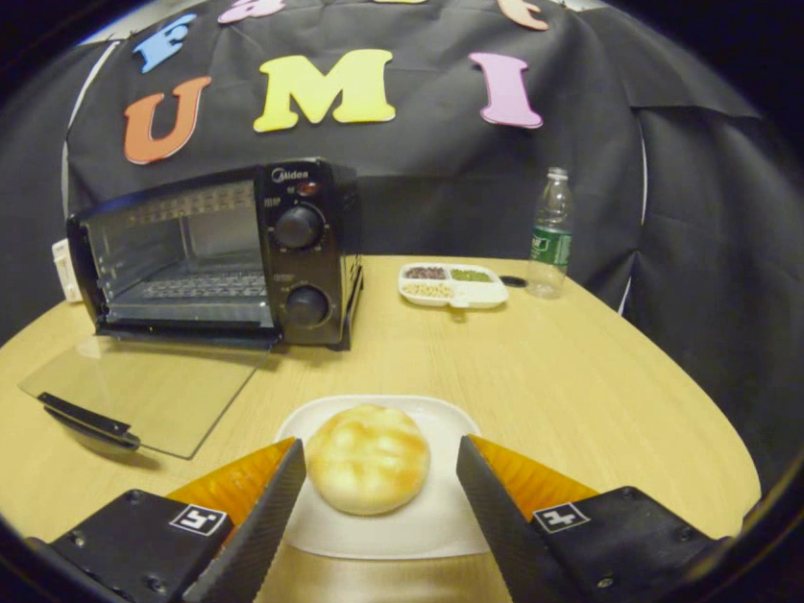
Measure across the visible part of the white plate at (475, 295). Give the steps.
True span: about 15.9 cm
Edge pixels: (398, 281), (505, 288)
Span in pixels = sqrt((505 - 398)^2 + (288 - 281)^2) = 107 px
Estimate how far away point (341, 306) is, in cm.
29.2
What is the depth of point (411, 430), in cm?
17.5
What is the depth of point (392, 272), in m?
0.530
